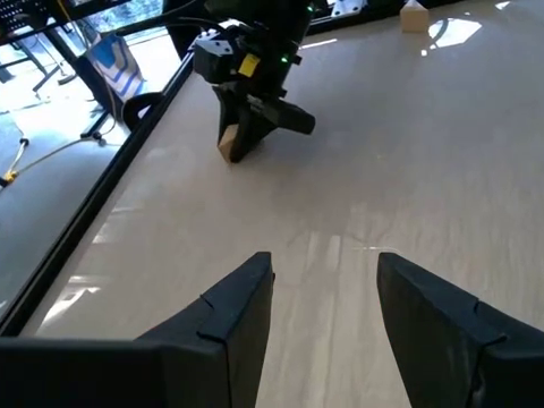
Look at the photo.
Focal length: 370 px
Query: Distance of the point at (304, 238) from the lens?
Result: roughly 35.7 cm
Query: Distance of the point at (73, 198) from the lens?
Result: roughly 240.5 cm
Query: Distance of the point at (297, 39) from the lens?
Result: roughly 40.2 cm
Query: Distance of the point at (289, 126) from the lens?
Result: roughly 39.0 cm
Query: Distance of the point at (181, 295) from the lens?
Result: roughly 36.3 cm
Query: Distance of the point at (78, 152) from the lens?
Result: roughly 282.4 cm
